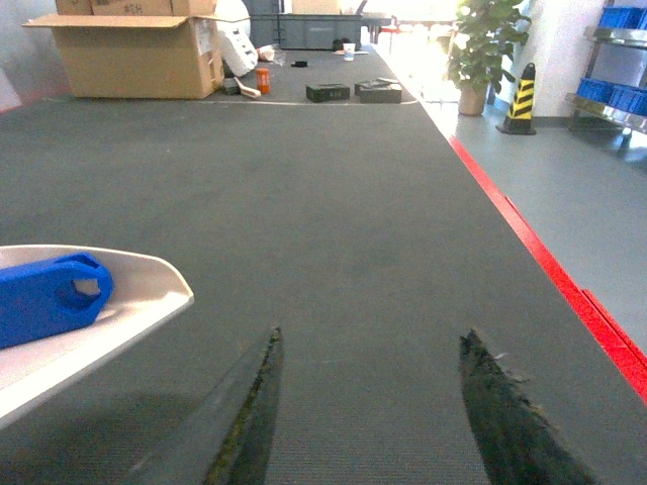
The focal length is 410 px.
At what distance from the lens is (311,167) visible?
33.32 inches

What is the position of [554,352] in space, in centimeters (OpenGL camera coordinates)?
(22.2, -10.0, -39.2)

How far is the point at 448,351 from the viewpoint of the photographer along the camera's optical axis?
0.393 meters

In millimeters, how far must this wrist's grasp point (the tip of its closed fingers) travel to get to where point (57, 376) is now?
202

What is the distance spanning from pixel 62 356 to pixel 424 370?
284 millimetres

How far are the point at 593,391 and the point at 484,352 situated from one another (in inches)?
13.55

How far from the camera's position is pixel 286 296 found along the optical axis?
46.6cm

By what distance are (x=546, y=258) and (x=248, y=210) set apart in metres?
0.453

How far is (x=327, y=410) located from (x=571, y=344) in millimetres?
258

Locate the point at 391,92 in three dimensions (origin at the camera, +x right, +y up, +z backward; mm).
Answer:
(212, 533, -1355)

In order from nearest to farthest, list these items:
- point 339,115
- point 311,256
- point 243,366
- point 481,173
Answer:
point 243,366 < point 311,256 < point 481,173 < point 339,115

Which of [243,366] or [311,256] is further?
[311,256]

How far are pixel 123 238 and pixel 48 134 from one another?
0.700m

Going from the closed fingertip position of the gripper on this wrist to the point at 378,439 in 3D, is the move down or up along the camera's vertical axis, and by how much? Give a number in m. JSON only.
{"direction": "down", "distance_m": 0.124}

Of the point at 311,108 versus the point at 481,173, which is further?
the point at 311,108

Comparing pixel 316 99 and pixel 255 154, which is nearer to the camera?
pixel 255 154

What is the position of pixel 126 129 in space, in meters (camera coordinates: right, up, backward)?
(-0.544, 0.326, -1.082)

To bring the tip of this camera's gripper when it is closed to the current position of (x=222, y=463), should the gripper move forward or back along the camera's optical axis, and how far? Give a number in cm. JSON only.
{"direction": "back", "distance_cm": 4.2}

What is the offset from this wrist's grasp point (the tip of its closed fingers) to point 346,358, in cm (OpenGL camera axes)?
(0.8, -8.0, -28.3)

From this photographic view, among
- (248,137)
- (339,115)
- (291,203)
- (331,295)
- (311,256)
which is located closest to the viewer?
(331,295)

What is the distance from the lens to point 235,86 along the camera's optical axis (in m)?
1.480

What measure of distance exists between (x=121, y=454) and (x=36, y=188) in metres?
0.635

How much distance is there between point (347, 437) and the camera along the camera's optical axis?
1.026ft

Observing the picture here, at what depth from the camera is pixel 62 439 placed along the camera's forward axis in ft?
1.023

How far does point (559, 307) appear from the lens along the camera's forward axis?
45.1 centimetres

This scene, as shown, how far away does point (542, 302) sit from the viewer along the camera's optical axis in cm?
46.1

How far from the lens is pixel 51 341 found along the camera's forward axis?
0.870 feet
